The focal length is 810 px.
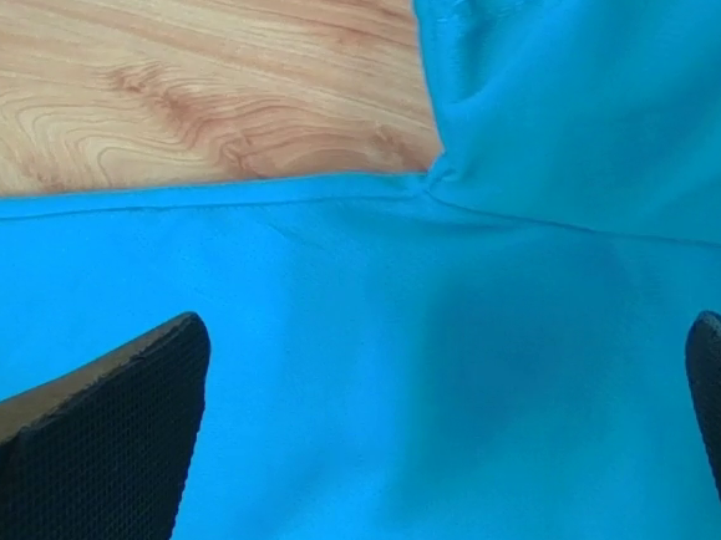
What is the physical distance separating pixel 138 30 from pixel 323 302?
107 millimetres

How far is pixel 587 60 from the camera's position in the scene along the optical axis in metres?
0.177

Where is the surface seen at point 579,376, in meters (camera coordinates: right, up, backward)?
(0.049, -0.024, -0.175)

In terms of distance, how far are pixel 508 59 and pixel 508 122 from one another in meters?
0.016

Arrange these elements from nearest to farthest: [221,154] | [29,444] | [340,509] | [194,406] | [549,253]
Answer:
[29,444] < [194,406] < [549,253] < [340,509] < [221,154]

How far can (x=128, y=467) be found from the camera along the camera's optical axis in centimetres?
12.1

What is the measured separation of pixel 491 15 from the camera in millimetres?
190

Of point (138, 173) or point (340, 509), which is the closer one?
point (340, 509)

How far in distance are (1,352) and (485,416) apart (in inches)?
6.50

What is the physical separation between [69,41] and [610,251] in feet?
0.613

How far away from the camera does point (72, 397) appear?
108mm

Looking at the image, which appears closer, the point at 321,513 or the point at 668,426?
the point at 668,426

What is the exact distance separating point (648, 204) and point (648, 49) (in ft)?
0.114

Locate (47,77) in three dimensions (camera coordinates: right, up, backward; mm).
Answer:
(-99, 62, -268)

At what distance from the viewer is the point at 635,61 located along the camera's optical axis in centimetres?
17.1

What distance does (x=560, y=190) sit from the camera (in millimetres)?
180

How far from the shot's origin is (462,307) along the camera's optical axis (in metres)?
0.191

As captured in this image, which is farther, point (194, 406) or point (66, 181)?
point (66, 181)

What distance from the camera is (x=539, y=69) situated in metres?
0.182

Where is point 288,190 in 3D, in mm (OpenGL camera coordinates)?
(-19, 21, -218)

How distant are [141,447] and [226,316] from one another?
103 mm

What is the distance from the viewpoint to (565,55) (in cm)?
17.9

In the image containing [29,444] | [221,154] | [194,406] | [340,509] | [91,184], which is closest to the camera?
[29,444]
